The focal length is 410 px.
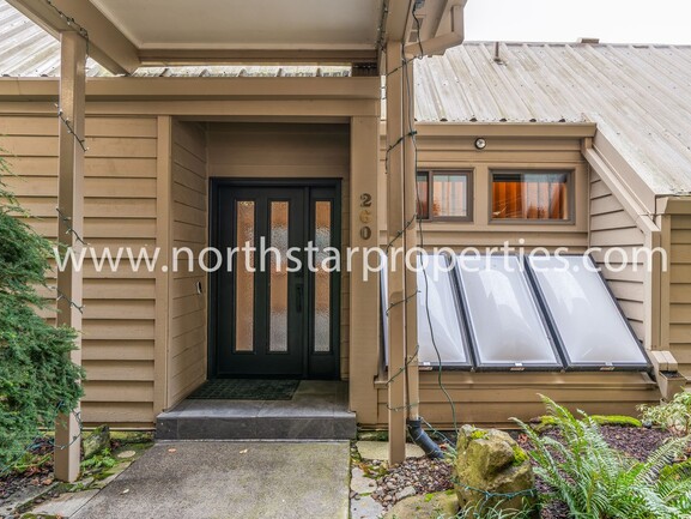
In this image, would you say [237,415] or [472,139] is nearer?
[237,415]

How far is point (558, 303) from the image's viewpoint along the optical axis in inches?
141

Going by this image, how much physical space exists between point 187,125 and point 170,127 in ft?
1.04

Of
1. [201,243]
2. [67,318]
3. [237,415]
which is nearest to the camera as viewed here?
[67,318]

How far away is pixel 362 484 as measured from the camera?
2449mm

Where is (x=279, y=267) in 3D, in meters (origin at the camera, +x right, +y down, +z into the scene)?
(-0.66, 0.08, 4.12)

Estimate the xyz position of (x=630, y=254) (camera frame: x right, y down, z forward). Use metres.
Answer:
(2.55, -0.04, 3.53)

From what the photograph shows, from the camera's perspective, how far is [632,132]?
405cm

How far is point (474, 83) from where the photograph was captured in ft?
16.0

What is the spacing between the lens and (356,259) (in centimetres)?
318

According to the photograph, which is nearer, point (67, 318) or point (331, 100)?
point (67, 318)

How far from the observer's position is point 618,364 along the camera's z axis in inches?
124

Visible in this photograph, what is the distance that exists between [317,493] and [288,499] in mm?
173

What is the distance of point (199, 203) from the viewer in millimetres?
3849

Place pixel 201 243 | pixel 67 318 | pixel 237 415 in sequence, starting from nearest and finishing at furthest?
pixel 67 318, pixel 237 415, pixel 201 243

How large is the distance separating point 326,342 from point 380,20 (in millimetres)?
2826

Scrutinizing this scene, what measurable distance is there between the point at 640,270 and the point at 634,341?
61cm

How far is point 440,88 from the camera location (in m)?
4.75

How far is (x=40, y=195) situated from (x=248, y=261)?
68.8 inches

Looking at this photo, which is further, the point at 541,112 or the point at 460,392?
the point at 541,112

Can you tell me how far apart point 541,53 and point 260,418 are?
5974mm

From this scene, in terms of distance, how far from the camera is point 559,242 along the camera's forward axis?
4.15 m

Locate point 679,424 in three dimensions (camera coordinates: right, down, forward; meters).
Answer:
(2.35, 1.16, 2.77)
